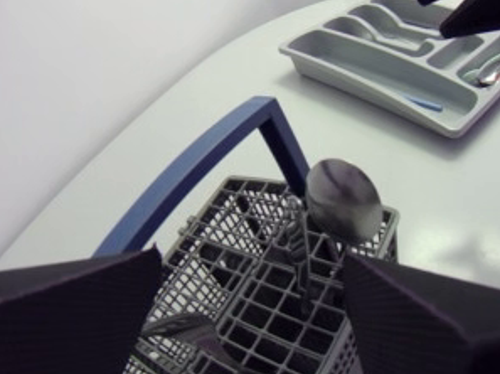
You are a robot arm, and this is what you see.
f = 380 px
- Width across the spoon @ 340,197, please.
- That'd be about 4.1 cm.
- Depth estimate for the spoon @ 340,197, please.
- About 17.6 cm from the camera.
